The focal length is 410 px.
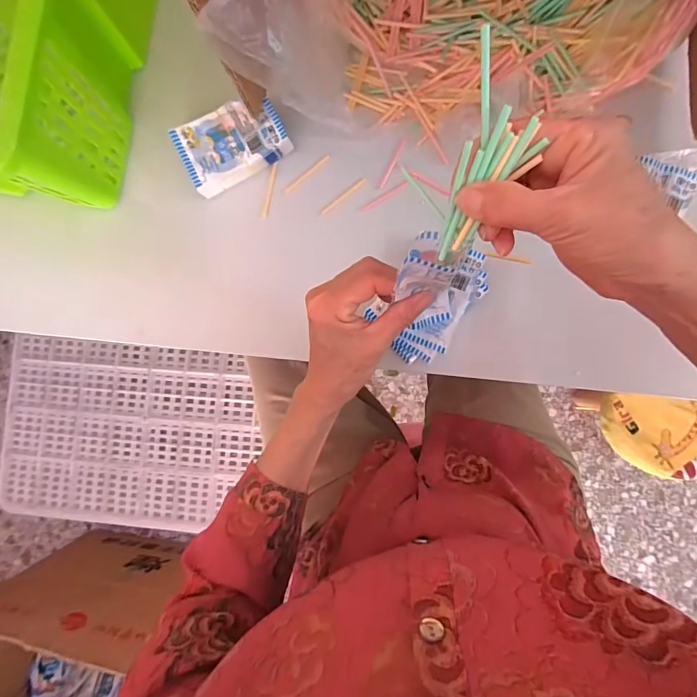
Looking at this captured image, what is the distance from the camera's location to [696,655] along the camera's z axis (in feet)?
0.602

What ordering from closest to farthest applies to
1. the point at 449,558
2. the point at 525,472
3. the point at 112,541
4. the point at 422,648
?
1. the point at 422,648
2. the point at 449,558
3. the point at 525,472
4. the point at 112,541

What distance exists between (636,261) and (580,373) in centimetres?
21.9

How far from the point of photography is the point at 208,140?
41.0 centimetres

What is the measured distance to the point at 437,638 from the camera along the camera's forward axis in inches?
9.43

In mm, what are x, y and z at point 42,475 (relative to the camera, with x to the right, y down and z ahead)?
(-583, 243, 797)

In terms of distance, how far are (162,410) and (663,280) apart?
79.5 cm

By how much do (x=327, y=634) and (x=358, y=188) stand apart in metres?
0.381

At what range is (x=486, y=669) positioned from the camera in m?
0.221

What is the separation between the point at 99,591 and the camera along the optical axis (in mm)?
772

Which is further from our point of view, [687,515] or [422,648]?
[687,515]

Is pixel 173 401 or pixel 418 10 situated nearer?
pixel 418 10

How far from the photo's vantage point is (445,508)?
372mm

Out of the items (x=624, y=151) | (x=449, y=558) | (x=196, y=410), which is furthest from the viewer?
(x=196, y=410)

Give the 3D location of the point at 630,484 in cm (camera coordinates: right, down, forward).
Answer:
(69.8, 33.5, 100.7)

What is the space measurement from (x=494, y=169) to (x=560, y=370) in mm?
248

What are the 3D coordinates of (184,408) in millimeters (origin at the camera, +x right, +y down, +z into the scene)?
(-312, 114, 786)

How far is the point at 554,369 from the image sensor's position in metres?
0.394

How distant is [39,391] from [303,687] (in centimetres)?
81.4

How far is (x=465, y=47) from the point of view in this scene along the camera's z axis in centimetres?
38.0

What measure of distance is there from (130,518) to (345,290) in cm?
75.2

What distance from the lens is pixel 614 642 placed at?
8.35 inches

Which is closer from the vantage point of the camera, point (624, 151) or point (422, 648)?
point (624, 151)
